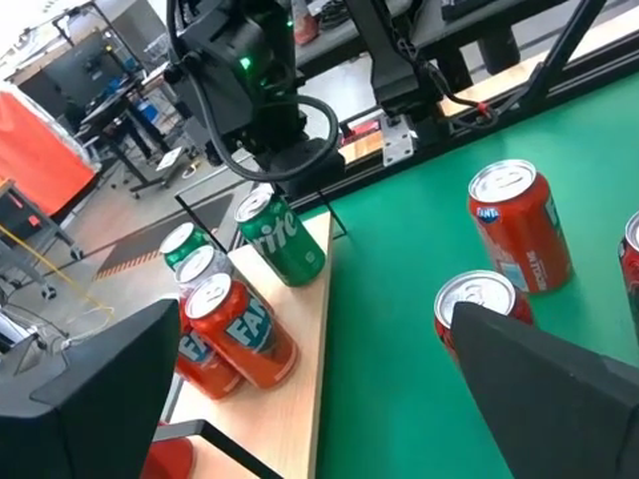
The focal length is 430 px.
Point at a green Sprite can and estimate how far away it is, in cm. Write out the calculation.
Location: (272, 228)
Opposite edges: (246, 198), (314, 276)
Size in the image = √((314 - 246)² + (276 - 198)²) = 103 px
Physical size ≈ 12.8 cm
Distance = focal length · physical size / size in the image = 430 · 12.8 / 103 = 53.4 cm
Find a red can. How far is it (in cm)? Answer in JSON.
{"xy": [511, 206], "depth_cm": 35.1}
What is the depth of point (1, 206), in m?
4.166
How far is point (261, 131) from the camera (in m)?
0.396
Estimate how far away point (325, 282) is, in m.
0.532
